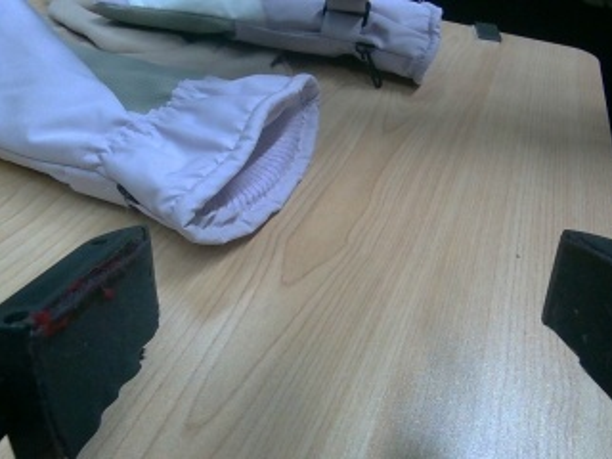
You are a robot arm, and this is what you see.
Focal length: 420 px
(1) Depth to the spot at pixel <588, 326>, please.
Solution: 78 mm.
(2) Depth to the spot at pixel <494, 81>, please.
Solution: 312 mm.
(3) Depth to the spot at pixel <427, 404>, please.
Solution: 128 mm.
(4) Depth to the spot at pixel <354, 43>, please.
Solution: 275 mm.
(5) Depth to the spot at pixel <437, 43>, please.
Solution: 275 mm.
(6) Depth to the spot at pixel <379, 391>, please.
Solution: 130 mm.
